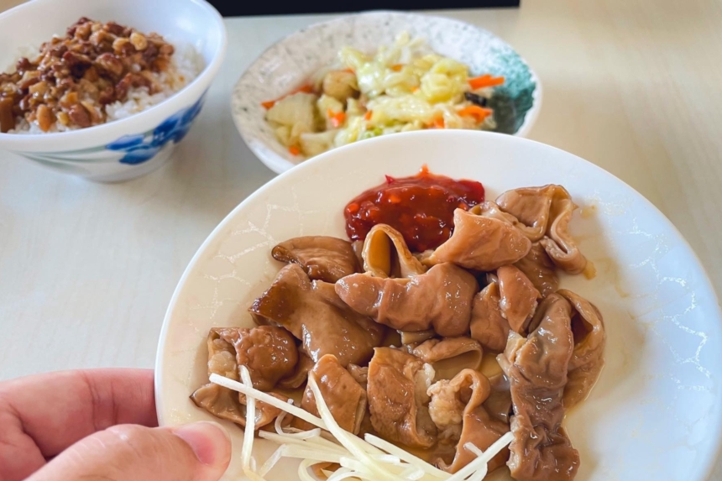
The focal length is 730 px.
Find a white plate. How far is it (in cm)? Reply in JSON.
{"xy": [368, 39], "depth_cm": 41.3}
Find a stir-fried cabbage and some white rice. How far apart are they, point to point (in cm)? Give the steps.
Stir-fried cabbage: at (381, 98), depth: about 38.6 cm
White rice: at (136, 95), depth: about 35.3 cm
Gap in the image plane: about 11.8 cm
Depth gap = 38.6 - 35.3 = 3.3 cm
Distance = sqrt(gap in the image plane^2 + depth gap^2) = sqrt(11.8^2 + 3.3^2) = 12.3 cm
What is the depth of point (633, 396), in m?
0.257
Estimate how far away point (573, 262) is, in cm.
27.5
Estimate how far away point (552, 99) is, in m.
0.416
